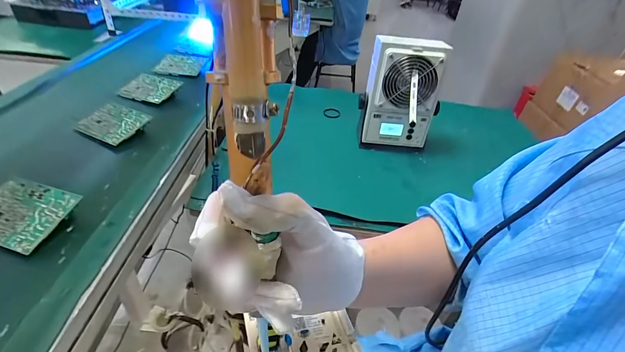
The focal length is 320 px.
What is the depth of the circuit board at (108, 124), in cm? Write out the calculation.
Edge pixels: (74, 128), (151, 117)
Physical size ≈ 16.6 cm
Size in pixels = √((151 − 74)² + (128 − 117)²) = 78 px
Distance = focal length × physical size ÷ size in pixels = 320 × 16.6 ÷ 78 = 68.1 cm
